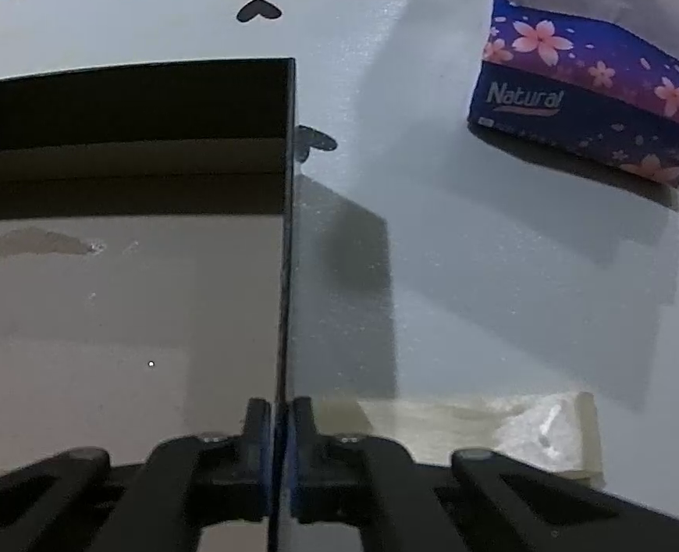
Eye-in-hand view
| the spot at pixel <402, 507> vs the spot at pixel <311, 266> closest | The spot at pixel <402, 507> |
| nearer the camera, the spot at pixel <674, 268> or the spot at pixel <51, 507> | The spot at pixel <51, 507> |
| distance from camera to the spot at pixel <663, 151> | 24.3 centimeters |
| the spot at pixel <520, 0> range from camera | 24.5 centimeters |
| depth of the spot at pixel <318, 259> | 24.5 centimeters |
